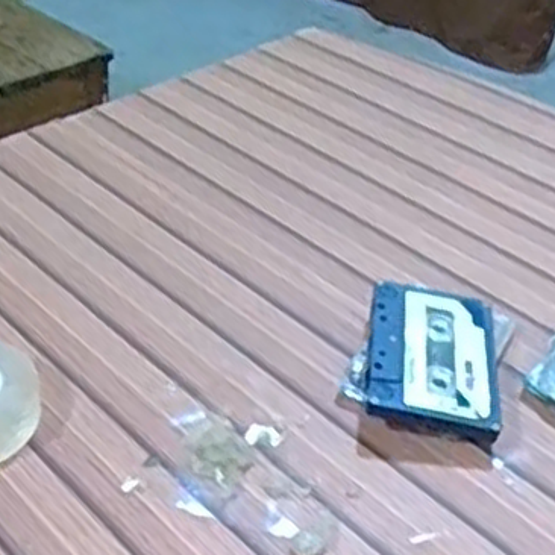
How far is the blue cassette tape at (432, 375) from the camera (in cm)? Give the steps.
Edges: (433, 289), (433, 432)
Real span ≈ 7.3 cm
Span in pixels = 432 - 289 = 143 px
Focal length ≈ 1000 px
Distance from the camera = focal length * real span / span in pixels = 1000 * 7.3 / 143 = 51.0 cm
